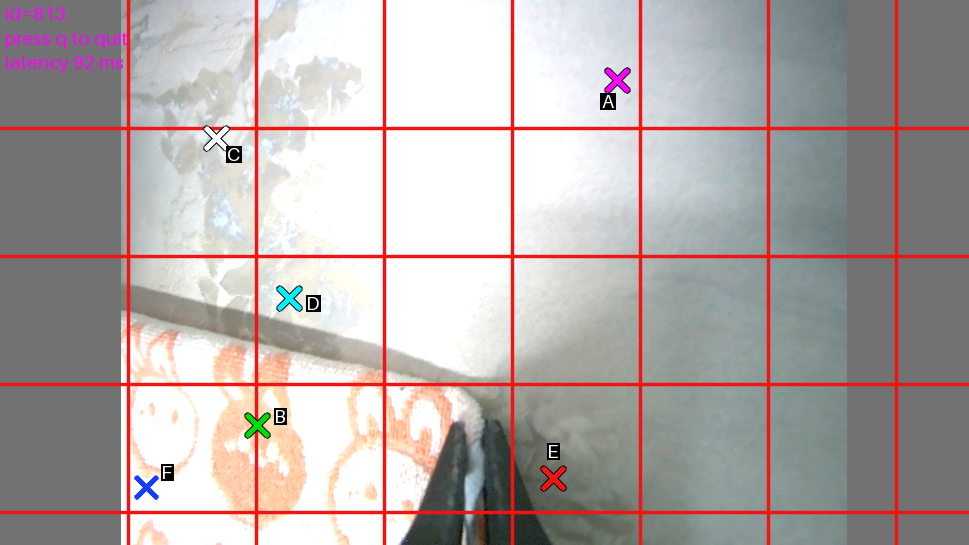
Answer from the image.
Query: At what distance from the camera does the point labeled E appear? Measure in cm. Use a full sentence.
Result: The z-distance from the camera to the point labeled E is 9.4 cm.
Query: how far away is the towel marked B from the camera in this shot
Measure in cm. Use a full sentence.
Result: The estimated depth of the towel marked B from the camera is 12.2 cm.
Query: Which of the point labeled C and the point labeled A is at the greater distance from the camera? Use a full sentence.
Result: Checking the point labeled C against the point labeled A, the farther from the camera turns out to be the point labeled C.
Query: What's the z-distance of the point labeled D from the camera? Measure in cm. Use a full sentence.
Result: The z-distance from the camera to the point labeled D is 12.7 cm.
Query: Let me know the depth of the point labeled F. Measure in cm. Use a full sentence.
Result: The point labeled F sits 14.1 cm from the camera.
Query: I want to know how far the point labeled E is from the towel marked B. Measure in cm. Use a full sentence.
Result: Measured in 3D, the distance from the point labeled E to the towel marked B is 11.5 cm.
